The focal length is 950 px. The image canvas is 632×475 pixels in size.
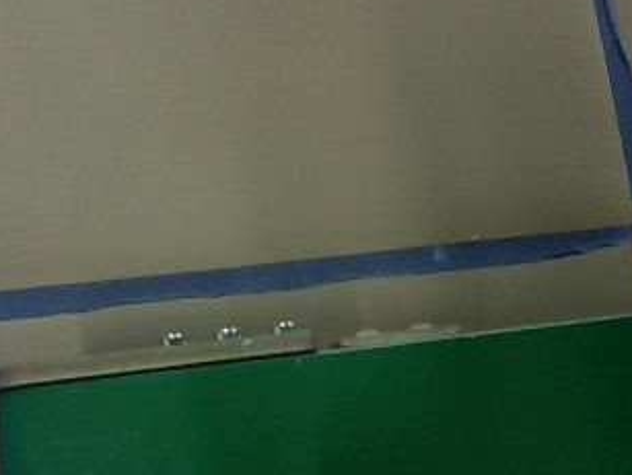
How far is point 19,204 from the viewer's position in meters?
0.29

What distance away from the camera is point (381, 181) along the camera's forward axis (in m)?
0.30

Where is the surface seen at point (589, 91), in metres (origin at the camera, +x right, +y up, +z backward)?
(0.092, 0.049, -0.320)

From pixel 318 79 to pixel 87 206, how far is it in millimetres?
83

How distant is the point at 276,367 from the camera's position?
0.759 feet

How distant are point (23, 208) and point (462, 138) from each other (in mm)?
138

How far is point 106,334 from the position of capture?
28.9 cm

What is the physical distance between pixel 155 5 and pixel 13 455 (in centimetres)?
15.7

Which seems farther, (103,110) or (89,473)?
(103,110)

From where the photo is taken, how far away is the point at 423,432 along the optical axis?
228 mm

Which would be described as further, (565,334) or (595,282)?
(595,282)

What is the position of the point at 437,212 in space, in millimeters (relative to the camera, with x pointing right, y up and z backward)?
(39, 8, -304)

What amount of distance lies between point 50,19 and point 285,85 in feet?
0.25

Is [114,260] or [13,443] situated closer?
[13,443]

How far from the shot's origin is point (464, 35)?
322 mm

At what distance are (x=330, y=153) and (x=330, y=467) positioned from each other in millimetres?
115

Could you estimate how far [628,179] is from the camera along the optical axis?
314 mm

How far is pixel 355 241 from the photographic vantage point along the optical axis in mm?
299

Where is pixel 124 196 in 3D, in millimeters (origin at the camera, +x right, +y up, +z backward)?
(-58, 12, -296)

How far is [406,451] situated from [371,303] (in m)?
0.08

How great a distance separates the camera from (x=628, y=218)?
0.31 meters
